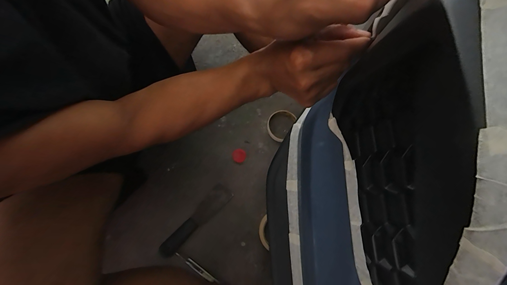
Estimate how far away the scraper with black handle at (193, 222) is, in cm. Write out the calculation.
Edge pixels: (227, 187), (162, 256)
Physical size ~ 21.9 cm
Size in pixels = sqrt((227 - 162)**2 + (256 - 187)**2) = 95 px
Focal length ~ 220 px
Depth = focal length * physical size / size in pixels = 220 * 21.9 / 95 = 50.7 cm
